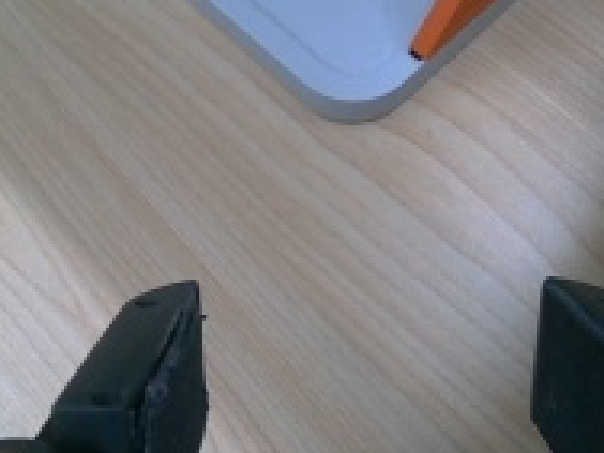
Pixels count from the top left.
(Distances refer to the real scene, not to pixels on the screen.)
How far is the spot at (406, 351) away from the spot at (24, 88)? Round it. 0.15 m
Tell me the distance from the viewpoint to the spot at (583, 297). Round it. 0.09 m
Let me know the depth of the spot at (59, 36). Round it. 0.24 m
Report the depth value at the spot at (358, 139). Round it. 0.23 m
Going by depth from the camera, is the spot at (525, 33) the nearer one relative to the spot at (406, 351)? Return a boolean. false
Please tell me the depth of the spot at (85, 175) as seen from the camera. Round it. 0.22 m
